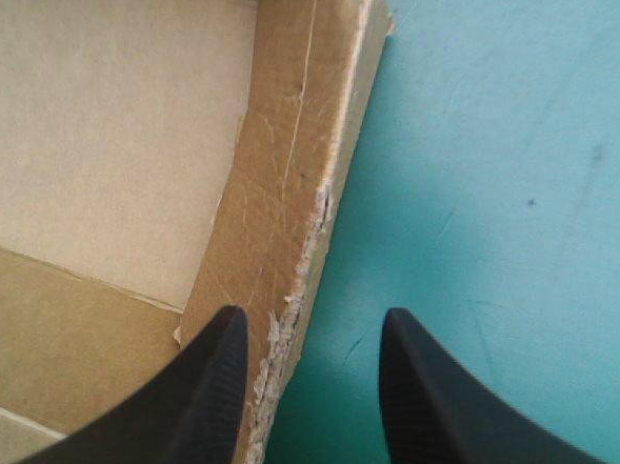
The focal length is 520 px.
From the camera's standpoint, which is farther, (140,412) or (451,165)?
(451,165)

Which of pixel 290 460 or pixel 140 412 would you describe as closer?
pixel 140 412

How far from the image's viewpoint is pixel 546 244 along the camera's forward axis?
10.10 inches

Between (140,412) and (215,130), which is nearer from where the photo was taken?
(140,412)

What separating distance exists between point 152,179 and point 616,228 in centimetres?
23.9

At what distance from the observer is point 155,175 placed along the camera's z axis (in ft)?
0.950

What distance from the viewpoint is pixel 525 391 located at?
0.263m

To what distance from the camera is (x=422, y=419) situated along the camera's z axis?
0.285 feet

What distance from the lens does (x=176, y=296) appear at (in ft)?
0.966

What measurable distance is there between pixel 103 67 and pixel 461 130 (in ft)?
0.650

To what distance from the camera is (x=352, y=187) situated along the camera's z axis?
273 millimetres

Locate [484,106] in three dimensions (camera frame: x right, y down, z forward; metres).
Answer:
(0.087, -0.063, 0.258)

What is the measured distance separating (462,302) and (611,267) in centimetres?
7.0

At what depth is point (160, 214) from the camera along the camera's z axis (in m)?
0.291

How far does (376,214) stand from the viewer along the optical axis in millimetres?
272

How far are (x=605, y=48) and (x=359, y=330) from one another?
18.3cm

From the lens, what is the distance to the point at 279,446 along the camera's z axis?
0.290 meters

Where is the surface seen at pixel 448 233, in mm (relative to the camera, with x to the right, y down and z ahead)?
(71, 0, 265)

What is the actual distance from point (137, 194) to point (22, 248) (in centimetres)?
8.0

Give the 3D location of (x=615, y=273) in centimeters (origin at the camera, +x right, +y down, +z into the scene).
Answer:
(14.5, 1.9, 25.2)
